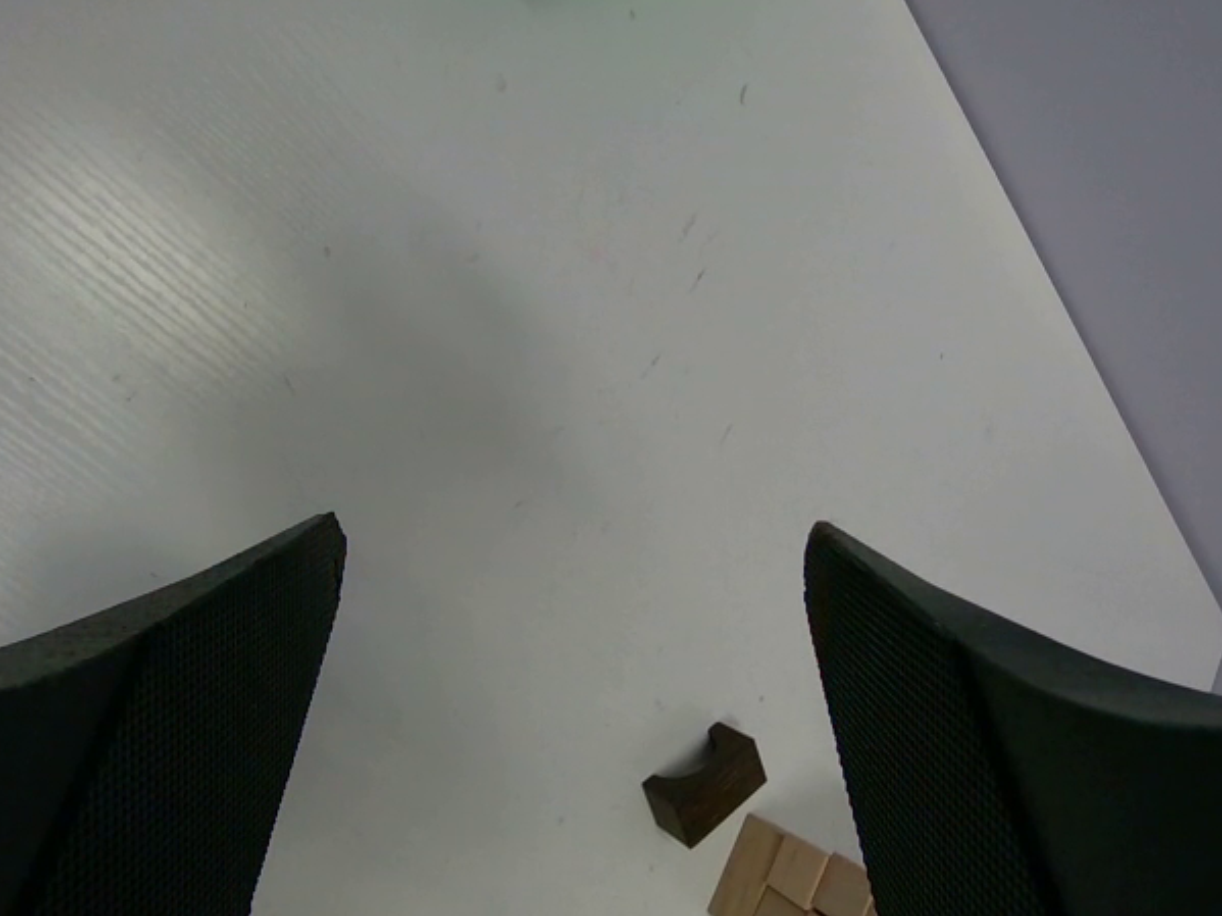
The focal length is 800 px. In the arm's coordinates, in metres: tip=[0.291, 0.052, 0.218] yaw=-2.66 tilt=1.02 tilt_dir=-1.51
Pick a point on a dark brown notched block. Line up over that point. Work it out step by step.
Dark brown notched block: pixel (692, 802)
Where the gripper would land: (300, 479)
Gap right in the image: about 0.192 m
Gap up in the image: about -0.169 m
Image right, in the arm's axes = (cos(yaw), sin(yaw)) = (cos(-2.66), sin(-2.66)) = (-0.886, -0.463)
Image up, in the arm's axes = (-sin(yaw), cos(yaw)) = (0.463, -0.886)
Move = gap right * image right + gap up * image up = 0.192 * (-0.886, -0.463) + (-0.169) * (0.463, -0.886) = (-0.248, 0.061) m
New position = tip + move = (0.291, 0.052) + (-0.248, 0.061) = (0.043, 0.113) m
Length of the move = sqrt((-0.248)^2 + 0.061^2) = 0.255 m
Lined up before the move (within 0.02 m)? 0.255 >= 0.02, so no
